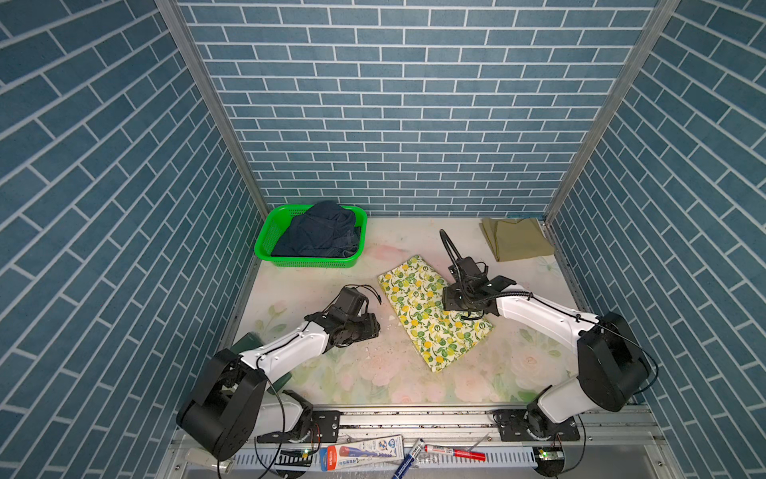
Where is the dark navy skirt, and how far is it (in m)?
(328, 229), 1.109 m
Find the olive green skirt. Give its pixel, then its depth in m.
(521, 238), 1.154 m
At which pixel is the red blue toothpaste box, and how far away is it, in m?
(385, 449), 0.708 m
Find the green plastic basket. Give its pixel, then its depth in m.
(275, 218), 1.130 m
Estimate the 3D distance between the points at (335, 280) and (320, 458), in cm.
51.5
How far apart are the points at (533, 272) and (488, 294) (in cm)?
54.1
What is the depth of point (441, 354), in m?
0.868
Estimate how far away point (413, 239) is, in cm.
117.8
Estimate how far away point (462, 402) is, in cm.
79.3
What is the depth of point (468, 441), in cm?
74.2
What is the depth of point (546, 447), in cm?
74.1
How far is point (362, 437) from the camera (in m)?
0.741
